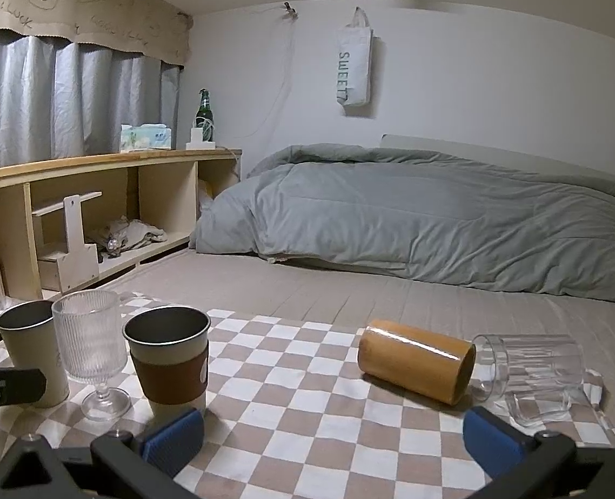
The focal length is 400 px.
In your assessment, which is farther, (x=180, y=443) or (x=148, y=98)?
(x=148, y=98)

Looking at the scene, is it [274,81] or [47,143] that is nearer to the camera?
[47,143]

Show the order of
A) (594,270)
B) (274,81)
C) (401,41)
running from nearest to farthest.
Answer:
1. (594,270)
2. (401,41)
3. (274,81)

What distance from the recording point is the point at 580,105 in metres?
1.190

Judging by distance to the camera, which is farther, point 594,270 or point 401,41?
point 401,41

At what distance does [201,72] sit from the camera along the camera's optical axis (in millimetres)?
1564

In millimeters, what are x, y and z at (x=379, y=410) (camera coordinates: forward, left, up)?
(383, -73, -163)

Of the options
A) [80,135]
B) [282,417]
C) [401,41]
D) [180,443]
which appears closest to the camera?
[180,443]

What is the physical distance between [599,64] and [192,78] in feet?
5.377

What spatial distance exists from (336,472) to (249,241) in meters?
0.934

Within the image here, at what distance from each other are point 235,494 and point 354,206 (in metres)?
0.963

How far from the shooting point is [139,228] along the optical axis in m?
1.129

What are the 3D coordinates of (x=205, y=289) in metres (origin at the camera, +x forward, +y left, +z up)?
(0.917, 0.240, -0.089)

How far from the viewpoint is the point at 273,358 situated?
0.487 meters

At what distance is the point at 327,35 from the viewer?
1.398 m

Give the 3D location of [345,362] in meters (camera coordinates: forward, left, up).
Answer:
(0.479, -0.046, -0.139)

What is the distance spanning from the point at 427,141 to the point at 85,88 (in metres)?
1.196

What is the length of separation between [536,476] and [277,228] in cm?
111.3

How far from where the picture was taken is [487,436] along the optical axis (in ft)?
0.326

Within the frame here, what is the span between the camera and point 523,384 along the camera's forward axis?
1.209ft

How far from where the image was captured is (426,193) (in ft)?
3.850

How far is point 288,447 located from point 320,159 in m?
1.195

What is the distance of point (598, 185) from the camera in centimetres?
116.9
